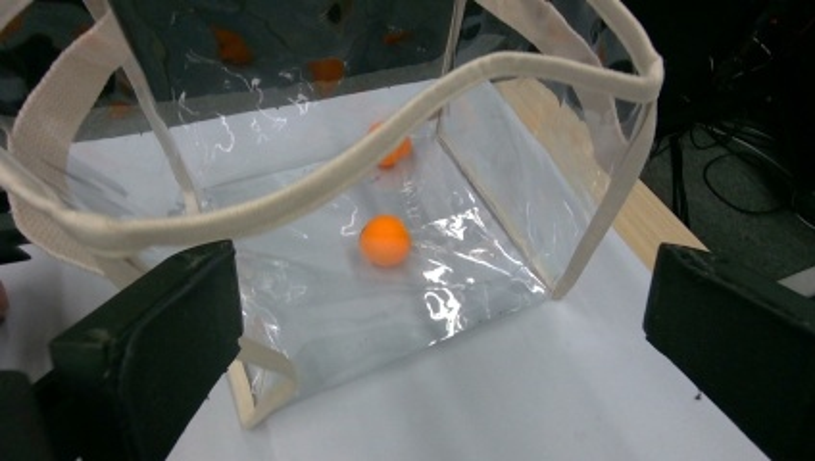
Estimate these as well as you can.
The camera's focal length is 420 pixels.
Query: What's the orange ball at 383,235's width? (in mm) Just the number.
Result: 39
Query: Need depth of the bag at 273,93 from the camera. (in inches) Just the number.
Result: 13.9
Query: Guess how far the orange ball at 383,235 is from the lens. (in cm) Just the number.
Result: 32.1
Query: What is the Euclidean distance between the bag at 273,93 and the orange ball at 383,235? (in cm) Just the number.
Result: 15.6
